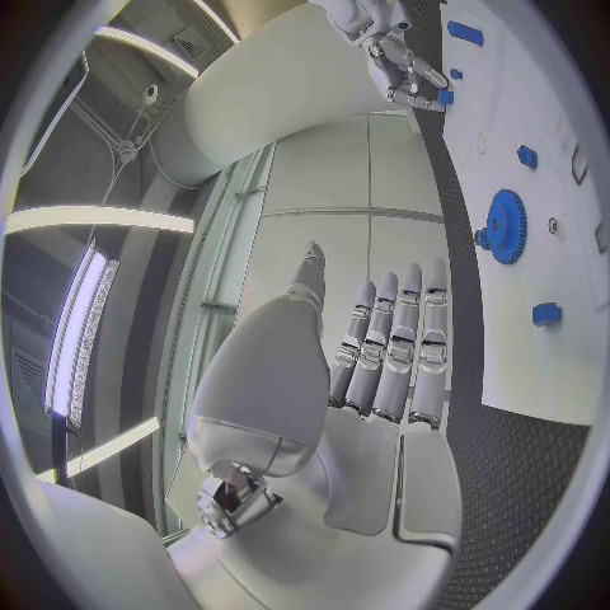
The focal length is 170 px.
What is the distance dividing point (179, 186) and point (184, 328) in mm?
1212

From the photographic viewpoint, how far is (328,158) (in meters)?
1.11

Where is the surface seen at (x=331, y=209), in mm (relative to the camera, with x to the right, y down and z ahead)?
(148, -510, 1031)

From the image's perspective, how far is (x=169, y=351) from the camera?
4.302 feet

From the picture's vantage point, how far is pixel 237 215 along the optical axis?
71.95 inches

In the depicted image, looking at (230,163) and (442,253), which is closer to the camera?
(442,253)

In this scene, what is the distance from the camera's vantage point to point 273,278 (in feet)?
3.57

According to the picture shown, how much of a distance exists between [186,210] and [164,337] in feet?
3.56

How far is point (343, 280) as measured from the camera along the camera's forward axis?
0.93 metres

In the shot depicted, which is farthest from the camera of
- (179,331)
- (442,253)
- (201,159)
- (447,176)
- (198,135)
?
(179,331)

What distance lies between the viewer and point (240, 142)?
111.6cm

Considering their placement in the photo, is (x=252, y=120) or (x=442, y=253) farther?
(x=252, y=120)

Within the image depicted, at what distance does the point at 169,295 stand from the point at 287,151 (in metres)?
1.50

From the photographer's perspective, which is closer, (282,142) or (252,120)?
(252,120)

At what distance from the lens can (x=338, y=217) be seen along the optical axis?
3.302 ft

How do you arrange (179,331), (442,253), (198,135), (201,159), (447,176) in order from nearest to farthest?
(447,176), (442,253), (198,135), (201,159), (179,331)

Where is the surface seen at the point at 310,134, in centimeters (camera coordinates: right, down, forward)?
(2.2, -122.2, 121.4)

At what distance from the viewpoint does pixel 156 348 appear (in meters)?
1.22

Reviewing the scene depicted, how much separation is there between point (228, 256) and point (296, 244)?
106.4 cm

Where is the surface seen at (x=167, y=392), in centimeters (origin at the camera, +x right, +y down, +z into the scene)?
(-145.2, 69.8, 132.7)

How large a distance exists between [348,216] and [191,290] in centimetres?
158.2

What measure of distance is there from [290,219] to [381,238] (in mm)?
614

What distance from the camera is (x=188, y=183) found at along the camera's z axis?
1.35 m
